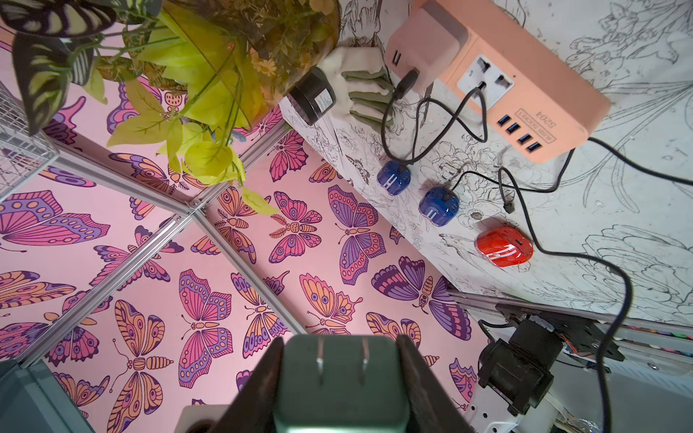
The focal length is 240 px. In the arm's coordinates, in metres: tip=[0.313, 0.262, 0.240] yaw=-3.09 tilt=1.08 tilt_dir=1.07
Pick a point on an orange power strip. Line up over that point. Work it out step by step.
Orange power strip: at (525, 97)
Where the gripper would land: (630, 7)
Gap right in the picture ≈ -0.007 m
Gap up in the picture ≈ -0.048 m
Picture right, in the arm's axes = (cos(yaw), sin(yaw)) = (cos(-3.09), sin(-3.09)) = (-0.999, -0.052)
Picture up, in the arm's axes = (-sin(yaw), cos(yaw)) = (0.052, -0.999)
Move = gap right × picture right + gap up × picture up = -0.007 × (-0.999, -0.052) + (-0.048) × (0.052, -0.999) = (0.004, 0.048) m
Goal = tip + move = (0.313, 0.262) + (0.004, 0.048) = (0.317, 0.310) m
Length of the move = √(0.004² + 0.048²) = 0.048 m
Lined up already (within 0.02 m)? 0.048 ≥ 0.02, so no
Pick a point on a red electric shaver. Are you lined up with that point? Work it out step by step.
Red electric shaver: at (504, 247)
Where the gripper would land: (630, 7)
Gap right in the picture ≈ 0.109 m (measured in the arm's xy plane; from this camera angle, the point appears left of the landing spot)
Gap up in the picture ≈ -0.222 m
Picture right, in the arm's axes = (cos(yaw), sin(yaw)) = (cos(-3.09), sin(-3.09)) = (-0.999, -0.052)
Picture up, in the arm's axes = (-sin(yaw), cos(yaw)) = (0.052, -0.999)
Move = gap right × picture right + gap up × picture up = 0.109 × (-0.999, -0.052) + (-0.222) × (0.052, -0.999) = (-0.120, 0.216) m
Goal = tip + move = (0.313, 0.262) + (-0.120, 0.216) = (0.193, 0.478) m
Length of the move = √((-0.120)² + 0.216²) = 0.247 m
Lined up (within 0.02 m)? 0.247 ≥ 0.02, so no
